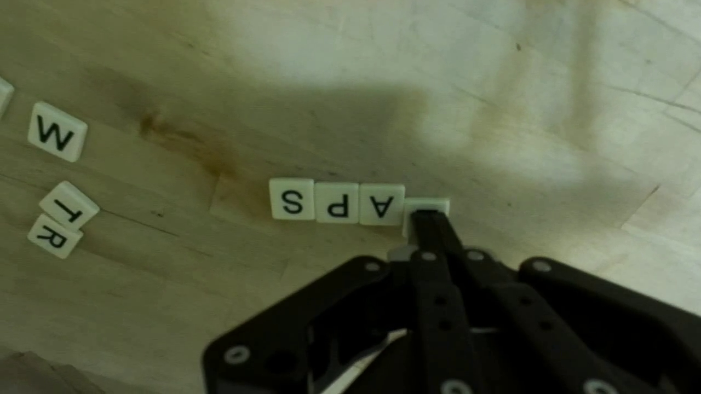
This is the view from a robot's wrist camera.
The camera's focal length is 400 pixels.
Q: Trimming a strip off just one side edge, which side, right or left, would you crop to cut out the tile at column 380, row 195 but keep the block at column 57, row 129? Return JSON.
A: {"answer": "right"}
Q: Would a small pan to the right move the block at column 57, row 129 closer to the edge of the picture? Return JSON.
A: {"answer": "yes"}
Q: If the robot collected items in top-down order as shown in the photo, which of the tile at column 380, row 195 or the block at column 57, row 129 would be collected earlier? Return JSON.
A: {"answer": "the block"}
Q: With y measured upward from the image's bottom edge, is the y of the block at column 57, row 129 less than the y of the tile at column 380, row 195? Return JSON.
A: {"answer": "no"}
